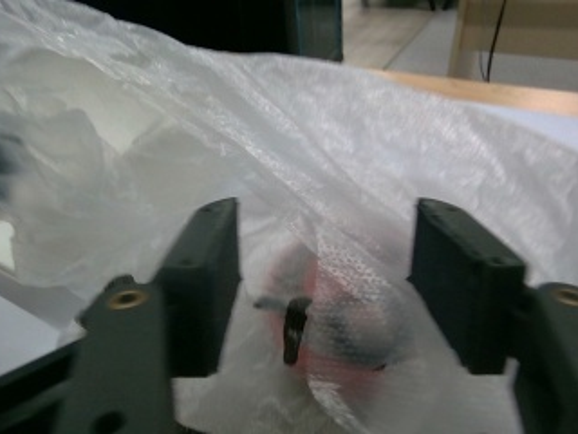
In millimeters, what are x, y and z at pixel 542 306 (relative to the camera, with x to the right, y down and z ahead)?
(43, 15, 64)

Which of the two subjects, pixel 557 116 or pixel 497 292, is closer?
pixel 497 292

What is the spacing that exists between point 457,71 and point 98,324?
1650 mm

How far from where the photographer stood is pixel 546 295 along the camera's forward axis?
0.065 m

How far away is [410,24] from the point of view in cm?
262.9

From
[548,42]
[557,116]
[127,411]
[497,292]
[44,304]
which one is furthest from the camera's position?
[548,42]

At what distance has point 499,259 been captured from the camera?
0.071 meters

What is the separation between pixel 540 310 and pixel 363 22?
3086mm

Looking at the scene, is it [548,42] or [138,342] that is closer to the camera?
[138,342]

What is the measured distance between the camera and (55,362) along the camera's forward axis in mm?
65

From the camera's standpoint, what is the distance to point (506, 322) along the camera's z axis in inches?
2.83

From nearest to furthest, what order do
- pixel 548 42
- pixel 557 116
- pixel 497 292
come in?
1. pixel 497 292
2. pixel 557 116
3. pixel 548 42

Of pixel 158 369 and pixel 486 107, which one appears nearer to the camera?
pixel 158 369

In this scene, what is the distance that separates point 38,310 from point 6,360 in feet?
0.108

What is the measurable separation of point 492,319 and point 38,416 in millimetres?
78

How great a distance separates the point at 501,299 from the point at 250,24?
5.057 feet

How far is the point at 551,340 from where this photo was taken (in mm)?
58

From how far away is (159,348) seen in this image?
59 mm

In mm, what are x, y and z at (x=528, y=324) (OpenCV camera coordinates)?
(42, 19, 67)

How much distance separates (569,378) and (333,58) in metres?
2.163

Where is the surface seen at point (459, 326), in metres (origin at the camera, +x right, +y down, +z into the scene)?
(0.034, 0.022, 0.077)

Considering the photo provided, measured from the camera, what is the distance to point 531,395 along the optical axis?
6.3 cm

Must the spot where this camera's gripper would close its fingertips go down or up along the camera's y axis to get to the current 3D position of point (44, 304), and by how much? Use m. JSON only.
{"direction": "down", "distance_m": 0.049}

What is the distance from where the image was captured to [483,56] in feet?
4.498

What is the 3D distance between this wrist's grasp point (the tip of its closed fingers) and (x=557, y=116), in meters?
0.352

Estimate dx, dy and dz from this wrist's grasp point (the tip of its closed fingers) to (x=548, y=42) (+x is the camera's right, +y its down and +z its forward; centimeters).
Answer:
(83.4, -57.6, 112.6)

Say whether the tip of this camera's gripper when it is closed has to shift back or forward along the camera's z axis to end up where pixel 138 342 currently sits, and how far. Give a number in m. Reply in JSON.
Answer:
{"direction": "back", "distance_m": 0.052}
